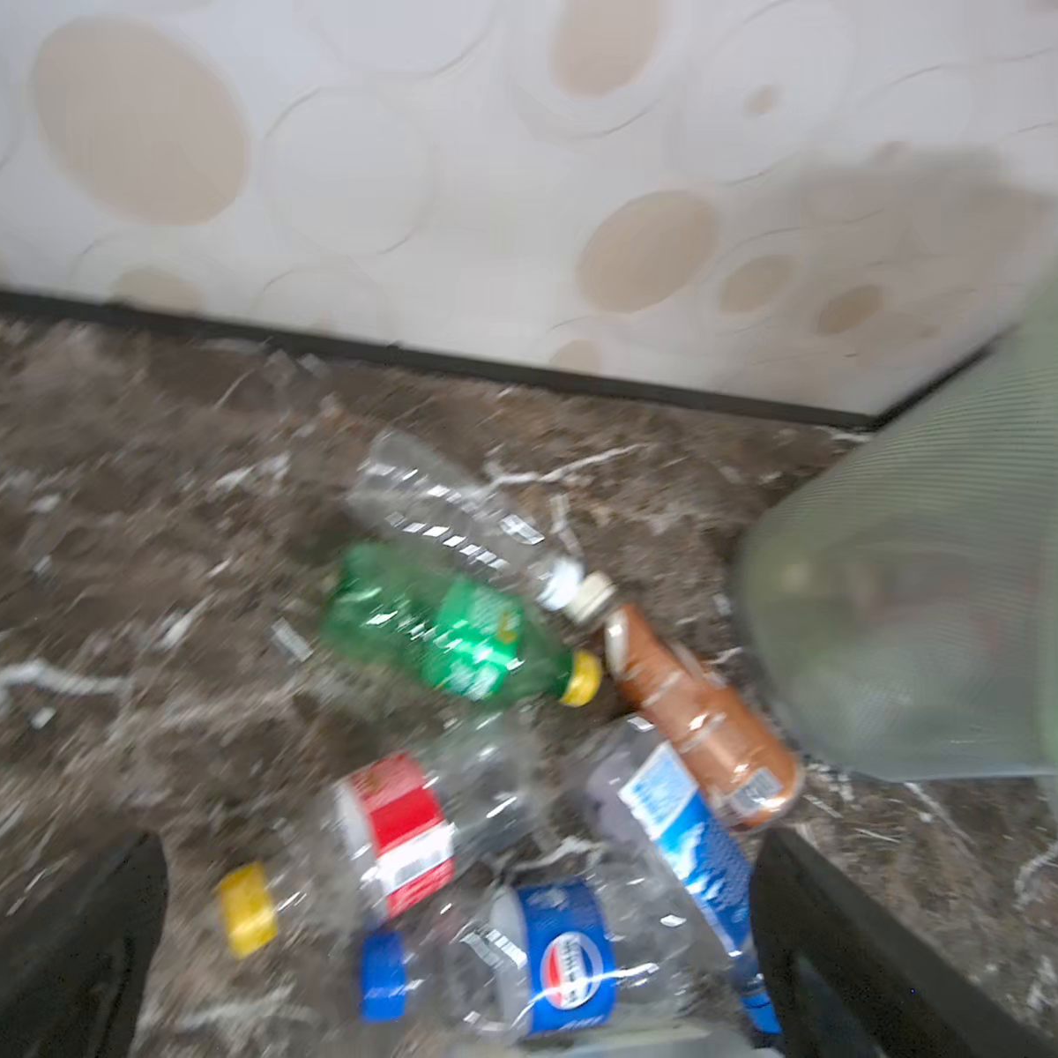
[request] With the yellow cap at pixel 246,901 as reference, pick right or left: where is the green bottle in the image?
[A] right
[B] left
[reply] [A]
[request] Which way, up or down in the image, would the green bottle have to slide to end up at the yellow cap at pixel 246,901?
[A] up
[B] down
[reply] [B]
